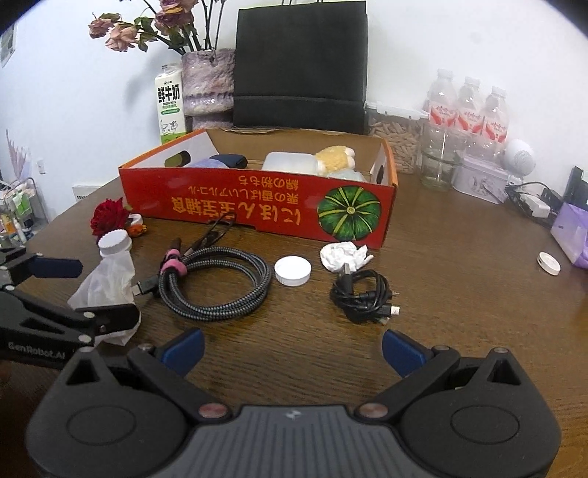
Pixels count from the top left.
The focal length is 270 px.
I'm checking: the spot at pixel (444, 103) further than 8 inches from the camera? Yes.
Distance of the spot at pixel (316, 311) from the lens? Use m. 0.202 metres.
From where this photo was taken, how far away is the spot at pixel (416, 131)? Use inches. 16.0 inches.
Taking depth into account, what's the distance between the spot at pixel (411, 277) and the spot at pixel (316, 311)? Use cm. 9.8 centimetres.
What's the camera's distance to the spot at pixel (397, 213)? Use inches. 13.1 inches.
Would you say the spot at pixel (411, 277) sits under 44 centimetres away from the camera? Yes.
